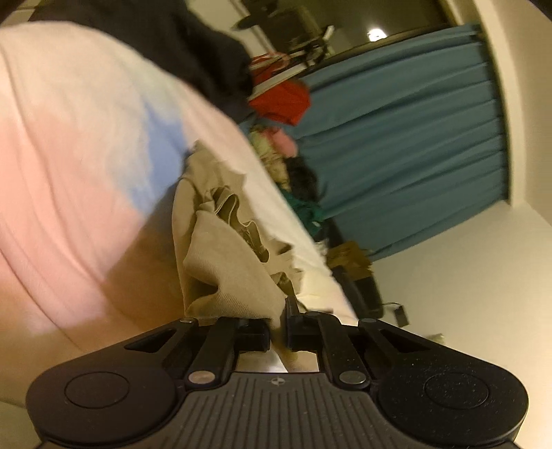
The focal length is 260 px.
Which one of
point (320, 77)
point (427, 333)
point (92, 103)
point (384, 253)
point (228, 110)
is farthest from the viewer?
point (384, 253)

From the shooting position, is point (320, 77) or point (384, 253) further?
point (384, 253)

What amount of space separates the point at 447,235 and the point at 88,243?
2.607 meters

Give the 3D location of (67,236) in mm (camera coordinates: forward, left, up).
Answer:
(149, 158, 8)

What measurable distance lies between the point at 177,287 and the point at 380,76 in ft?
5.319

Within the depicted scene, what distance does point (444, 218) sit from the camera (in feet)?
6.674

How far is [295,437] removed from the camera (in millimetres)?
43

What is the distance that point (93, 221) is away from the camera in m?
0.175

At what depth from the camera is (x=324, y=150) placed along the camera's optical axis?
5.105ft

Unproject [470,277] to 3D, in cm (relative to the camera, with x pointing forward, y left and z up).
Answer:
(170.0, -157.1, -25.4)

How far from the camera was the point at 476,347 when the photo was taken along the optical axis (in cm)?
135.8

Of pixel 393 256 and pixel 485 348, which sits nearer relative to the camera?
pixel 485 348

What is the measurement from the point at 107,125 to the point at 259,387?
28.2 cm

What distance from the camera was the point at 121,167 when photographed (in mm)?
221

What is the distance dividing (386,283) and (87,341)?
2.292 m

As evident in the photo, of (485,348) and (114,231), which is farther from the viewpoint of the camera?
(485,348)

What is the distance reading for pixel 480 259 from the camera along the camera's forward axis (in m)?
1.729

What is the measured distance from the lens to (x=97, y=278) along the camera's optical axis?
0.537 feet

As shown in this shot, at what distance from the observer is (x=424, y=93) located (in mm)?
1313

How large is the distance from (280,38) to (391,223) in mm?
1667

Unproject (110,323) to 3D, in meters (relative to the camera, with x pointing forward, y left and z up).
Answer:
(0.160, 0.125, -0.058)

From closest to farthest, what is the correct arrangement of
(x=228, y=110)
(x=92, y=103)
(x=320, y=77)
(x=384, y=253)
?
(x=92, y=103)
(x=228, y=110)
(x=320, y=77)
(x=384, y=253)

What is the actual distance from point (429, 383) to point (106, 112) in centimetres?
32.8
